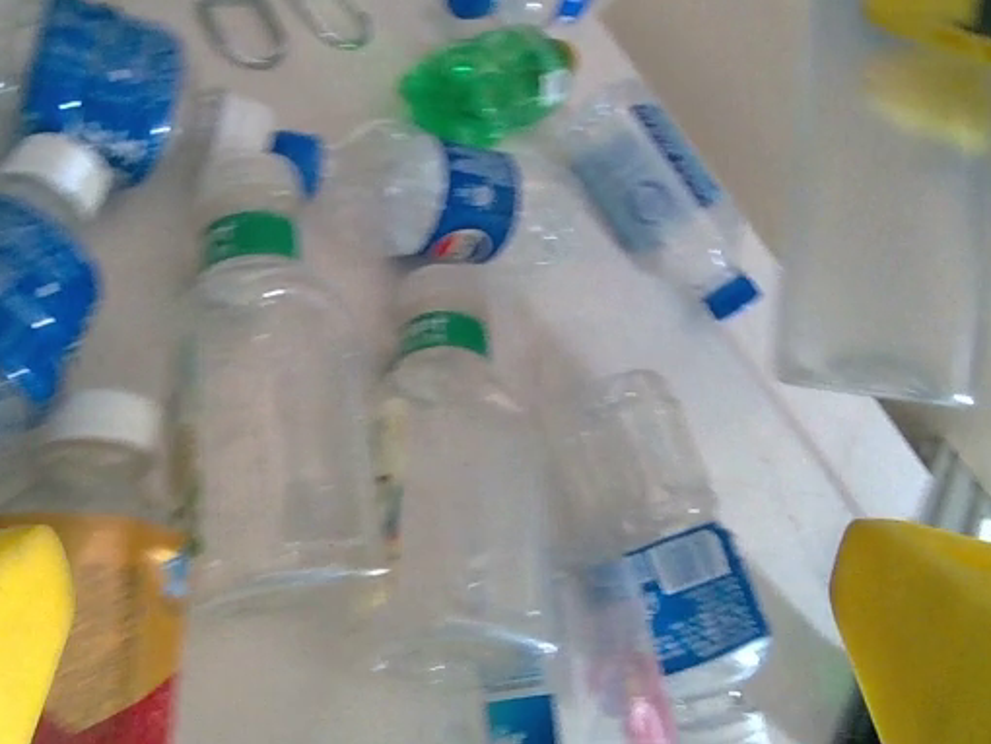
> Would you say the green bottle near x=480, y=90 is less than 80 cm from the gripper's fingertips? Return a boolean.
True
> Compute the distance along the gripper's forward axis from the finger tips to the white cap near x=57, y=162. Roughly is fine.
The white cap near x=57, y=162: 0.17 m.
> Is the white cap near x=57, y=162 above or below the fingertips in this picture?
In the picture, the white cap near x=57, y=162 is above the fingertips.
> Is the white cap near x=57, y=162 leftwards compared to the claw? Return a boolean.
True
